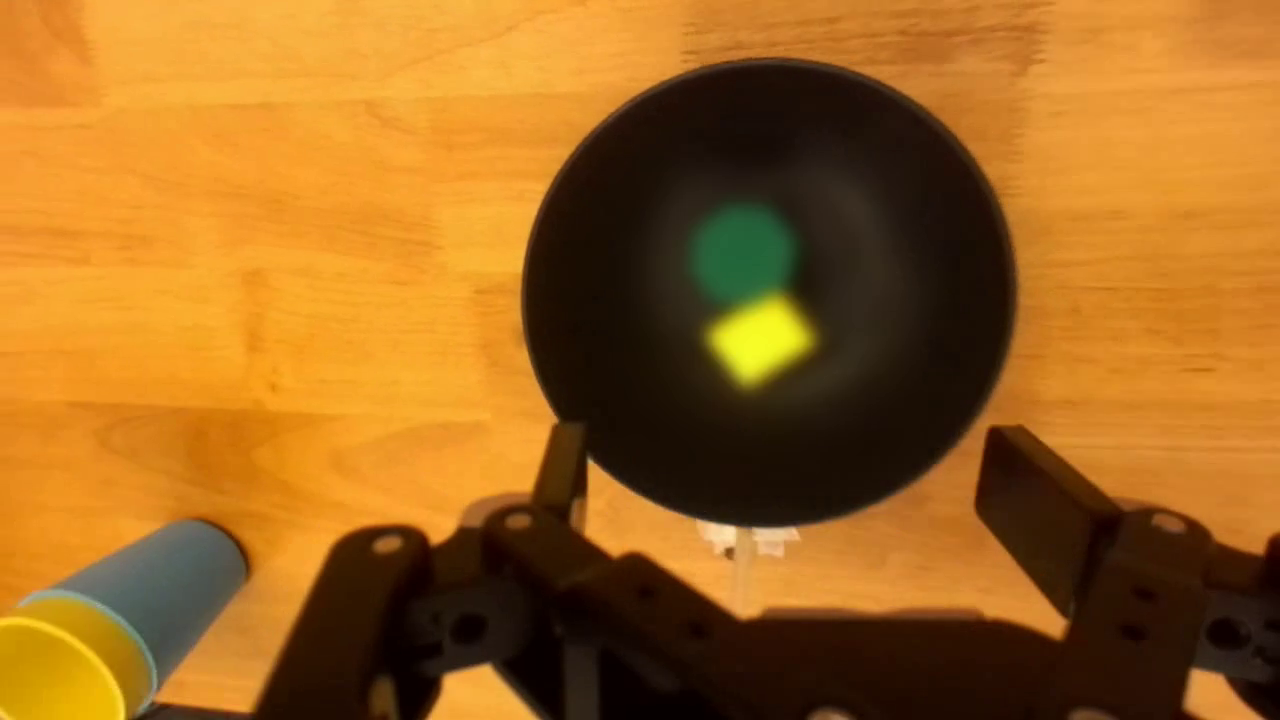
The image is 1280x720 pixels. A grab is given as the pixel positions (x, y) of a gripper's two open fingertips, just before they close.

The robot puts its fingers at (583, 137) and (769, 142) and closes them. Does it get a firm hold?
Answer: No

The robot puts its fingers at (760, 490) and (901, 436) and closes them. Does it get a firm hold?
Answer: No

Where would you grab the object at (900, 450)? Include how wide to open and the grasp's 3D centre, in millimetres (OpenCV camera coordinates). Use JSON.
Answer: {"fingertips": [[532, 208], [707, 214]], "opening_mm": 69, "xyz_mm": [-9, -59, 283]}

